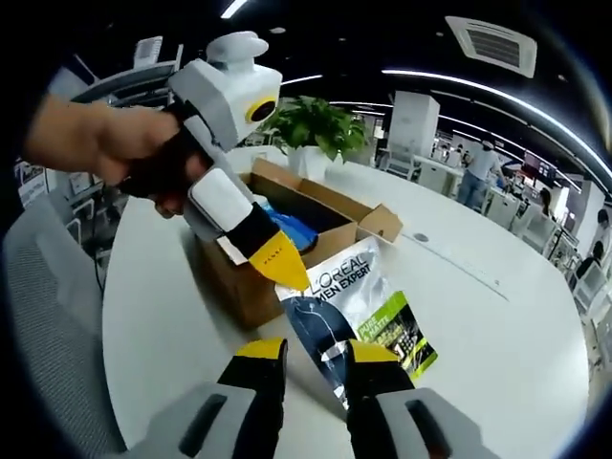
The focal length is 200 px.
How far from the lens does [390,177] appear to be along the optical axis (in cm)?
94.2

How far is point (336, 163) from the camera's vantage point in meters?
1.05

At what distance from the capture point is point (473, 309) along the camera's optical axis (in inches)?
9.44

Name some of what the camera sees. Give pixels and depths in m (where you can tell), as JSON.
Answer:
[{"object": "open cardboard shoe box", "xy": [287, 229]}, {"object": "white desk", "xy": [497, 345]}, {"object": "big white rounded bench", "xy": [535, 316]}, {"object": "potted plant", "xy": [320, 129], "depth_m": 0.566}, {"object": "silver-green sachet", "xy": [356, 314], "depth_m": 0.156}, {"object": "air vent", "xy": [493, 39]}]

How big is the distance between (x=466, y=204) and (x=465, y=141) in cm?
430.1

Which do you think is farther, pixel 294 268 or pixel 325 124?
pixel 325 124

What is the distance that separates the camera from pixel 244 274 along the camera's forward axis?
158 mm

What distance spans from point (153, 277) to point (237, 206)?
0.870ft

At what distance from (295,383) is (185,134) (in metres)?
0.21

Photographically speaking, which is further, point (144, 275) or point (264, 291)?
point (144, 275)

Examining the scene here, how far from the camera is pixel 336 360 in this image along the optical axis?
0.442 feet

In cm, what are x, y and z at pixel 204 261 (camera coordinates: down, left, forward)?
(2.4, 17.1, 27.7)

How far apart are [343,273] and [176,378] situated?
19.7cm

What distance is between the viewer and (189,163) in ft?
0.28

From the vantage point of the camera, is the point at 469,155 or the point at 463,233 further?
the point at 469,155

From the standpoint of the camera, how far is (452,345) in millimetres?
190

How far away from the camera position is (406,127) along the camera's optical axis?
4195mm

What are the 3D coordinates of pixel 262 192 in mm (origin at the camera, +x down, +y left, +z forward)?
(-106, 106, 384)
